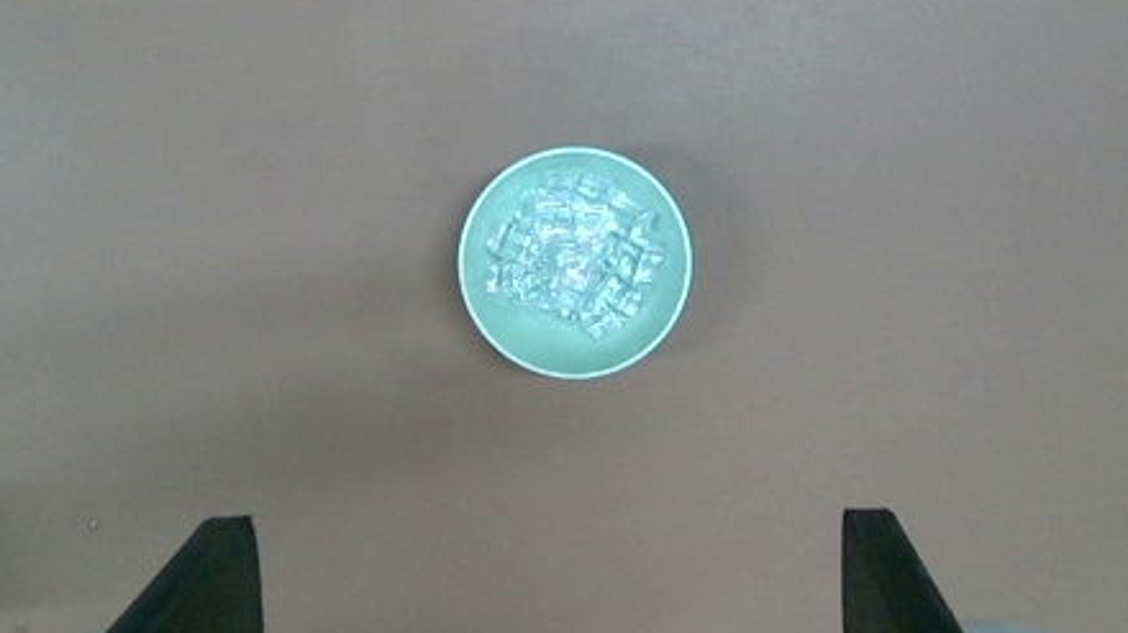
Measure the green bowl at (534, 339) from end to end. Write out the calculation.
Real size ≈ 13.7 cm
Edge pixels: (575, 147), (575, 378)
Apparent size = 378 − 147 = 231 px
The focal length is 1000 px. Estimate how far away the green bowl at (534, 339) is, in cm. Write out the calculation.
Distance from the camera = focal length × real size ÷ apparent size = 1000 × 13.7 ÷ 231 = 59.3 cm
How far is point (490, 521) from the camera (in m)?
0.632
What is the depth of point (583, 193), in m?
0.596
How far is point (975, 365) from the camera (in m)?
0.635
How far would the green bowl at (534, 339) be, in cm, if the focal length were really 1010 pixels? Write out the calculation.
Distance from the camera = focal length × real size ÷ apparent size = 1010 × 13.7 ÷ 231 = 59.9 cm
